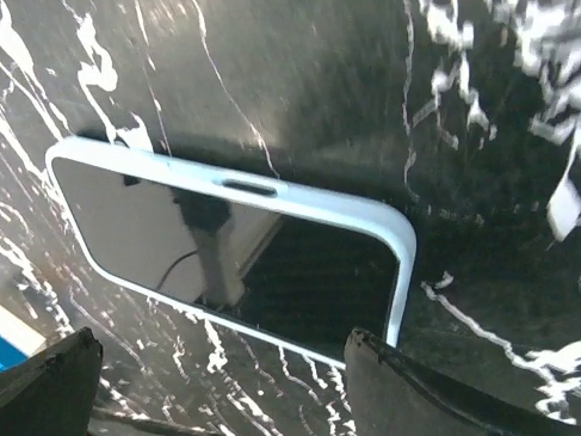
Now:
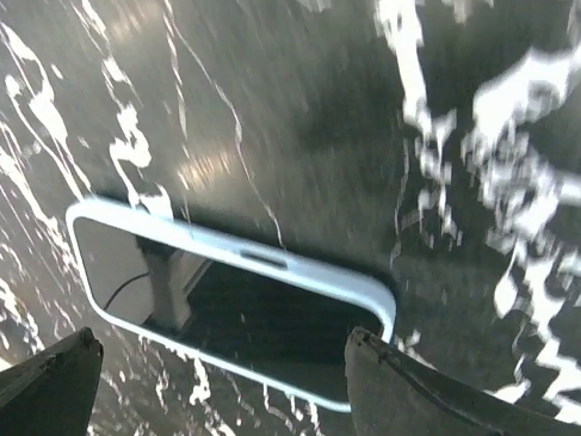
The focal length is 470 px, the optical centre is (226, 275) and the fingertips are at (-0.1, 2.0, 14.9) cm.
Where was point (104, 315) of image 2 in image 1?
[107, 276]
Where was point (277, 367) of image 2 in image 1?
[291, 326]
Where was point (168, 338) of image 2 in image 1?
[175, 299]
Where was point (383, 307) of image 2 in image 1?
[397, 237]
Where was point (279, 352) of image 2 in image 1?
[292, 307]
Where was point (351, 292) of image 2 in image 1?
[354, 218]
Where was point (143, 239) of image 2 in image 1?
[121, 176]
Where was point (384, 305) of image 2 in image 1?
[399, 233]
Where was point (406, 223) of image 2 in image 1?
[418, 118]
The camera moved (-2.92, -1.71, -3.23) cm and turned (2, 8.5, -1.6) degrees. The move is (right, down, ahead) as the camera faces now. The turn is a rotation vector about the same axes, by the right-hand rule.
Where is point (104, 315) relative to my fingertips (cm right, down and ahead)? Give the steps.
In image 1: (107, 276)
Lens distortion: small
Without the rotation = (107, 276) rotated by (-2, -8.5, 1.6) degrees = (29, 288)
Parallax in x = 29 - 104 = -75 px
Pixels from centre = 29 - 226 = -197 px
Depth = (focal length * move right - pixels from centre * move ahead) / parallax = (470 * (-2.92) - (-197) * (-3.23)) / (-75) = (-1372.4 - 636.31) / (-75) = -2008.71 / (-75) = 26.8 cm
Right of the camera = (x - centre x) * depth / focal length = (104 - 226) * 26.8 / 470 = -7.0 cm
Down from the camera = (y - centre y) * depth / focal length = (315 - 275) * 26.8 / 470 = 2.3 cm
Offset = (right, down, depth) - fingertips = (-7.0, 2.3, 26.8) - (-0.1, 2.0, 14.9) = (-6.9, 0.3, 11.9) cm
Would the fingertips close on that exact spot? no
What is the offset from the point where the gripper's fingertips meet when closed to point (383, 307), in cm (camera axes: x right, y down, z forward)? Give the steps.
In image 1: (397, 237)
Lens distortion: small
Without the rotation = (397, 237) rotated by (-2, -8.5, 1.6) degrees = (322, 258)
Parallax in x = 322 - 383 = -61 px
Pixels from centre = 322 - 226 = 96 px
Depth = (focal length * move right - pixels from centre * move ahead) / parallax = (470 * (-2.92) - 96 * (-3.23)) / (-61) = (-1372.4 - (-310.08)) / (-61) = -1062.32 / (-61) = 17.4 cm
Right of the camera = (x - centre x) * depth / focal length = (383 - 226) * 17.4 / 470 = 5.8 cm
Down from the camera = (y - centre y) * depth / focal length = (307 - 275) * 17.4 / 470 = 1.2 cm
Offset = (right, down, depth) - fingertips = (5.8, 1.2, 17.4) - (-0.1, 2.0, 14.9) = (5.9, -0.8, 2.5) cm
Would the fingertips close on that exact spot? no
